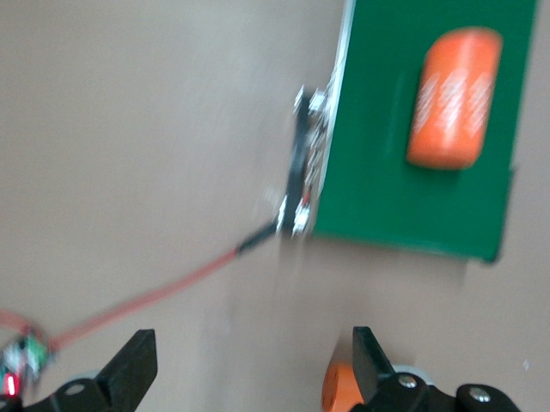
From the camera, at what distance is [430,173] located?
261mm

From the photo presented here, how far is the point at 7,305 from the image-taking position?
1.004ft

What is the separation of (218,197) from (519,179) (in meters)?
0.30

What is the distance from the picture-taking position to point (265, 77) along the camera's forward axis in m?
0.32

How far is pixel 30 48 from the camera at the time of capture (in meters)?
0.31

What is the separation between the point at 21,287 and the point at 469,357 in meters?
0.44

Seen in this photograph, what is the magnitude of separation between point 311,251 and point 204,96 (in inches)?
7.16

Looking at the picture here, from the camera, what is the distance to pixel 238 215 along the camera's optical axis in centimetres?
32.0

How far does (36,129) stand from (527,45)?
0.43m

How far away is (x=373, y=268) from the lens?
1.074ft

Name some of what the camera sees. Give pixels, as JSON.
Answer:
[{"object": "red cable", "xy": [164, 293]}]

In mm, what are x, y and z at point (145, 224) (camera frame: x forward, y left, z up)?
(315, 125, -14)

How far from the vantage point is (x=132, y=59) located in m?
0.32

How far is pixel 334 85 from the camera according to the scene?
0.26 metres

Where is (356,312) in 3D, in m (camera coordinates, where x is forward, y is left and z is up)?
(0.326, -0.077, -0.101)

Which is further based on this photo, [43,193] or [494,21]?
[43,193]

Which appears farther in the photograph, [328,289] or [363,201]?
[328,289]
